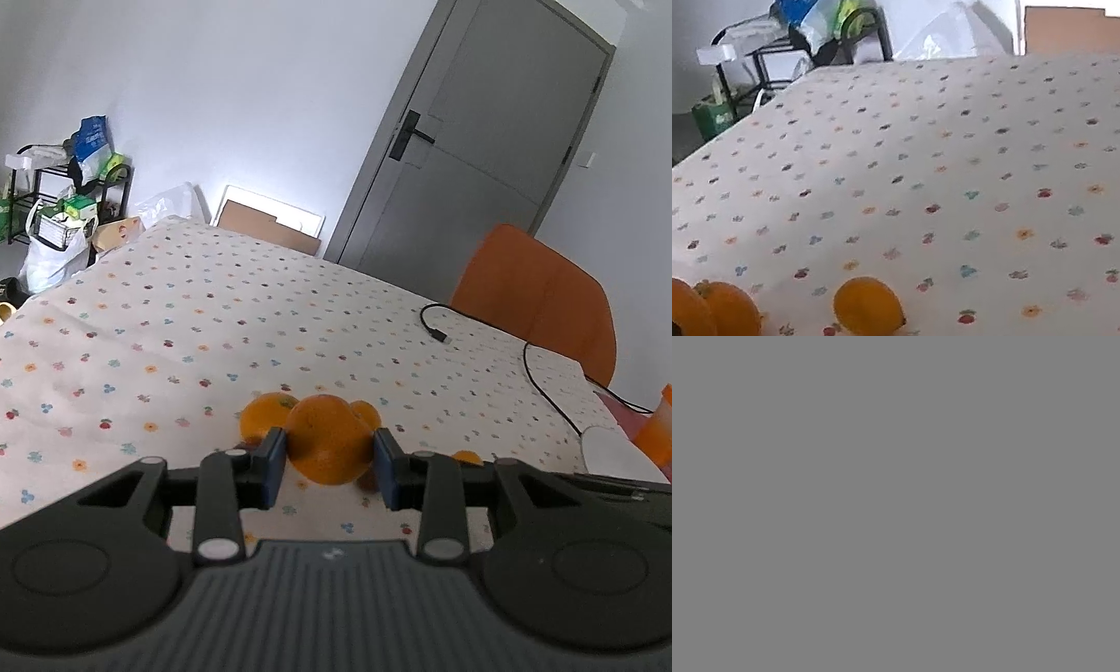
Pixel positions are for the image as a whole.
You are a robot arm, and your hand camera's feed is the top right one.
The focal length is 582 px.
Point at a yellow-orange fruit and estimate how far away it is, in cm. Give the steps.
Position in the image: (870, 308)
Edge pixels: (843, 284), (893, 334)
Size in pixels = √((893 − 843)² + (334 − 284)²) = 71 px
True size ≈ 2.8 cm
Depth = focal length × true size / size in pixels = 582 × 2.8 / 71 = 23.0 cm
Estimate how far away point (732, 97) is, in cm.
204.8
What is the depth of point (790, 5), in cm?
165.5
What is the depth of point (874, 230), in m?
0.292
